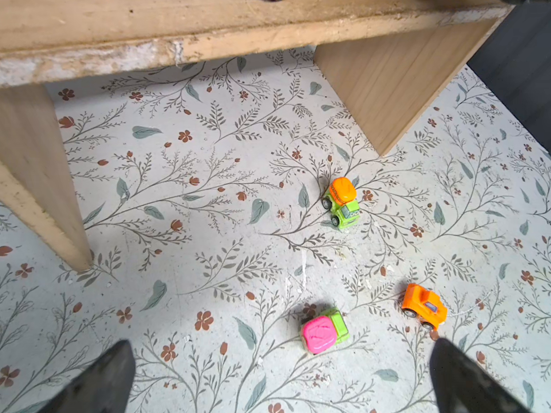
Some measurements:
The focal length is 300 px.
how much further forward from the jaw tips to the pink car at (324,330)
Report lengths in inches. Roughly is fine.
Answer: 5 in.
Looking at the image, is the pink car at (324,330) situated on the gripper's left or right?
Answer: Right.
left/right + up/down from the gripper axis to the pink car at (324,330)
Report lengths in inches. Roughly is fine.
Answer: 2 in right; 5 in down.
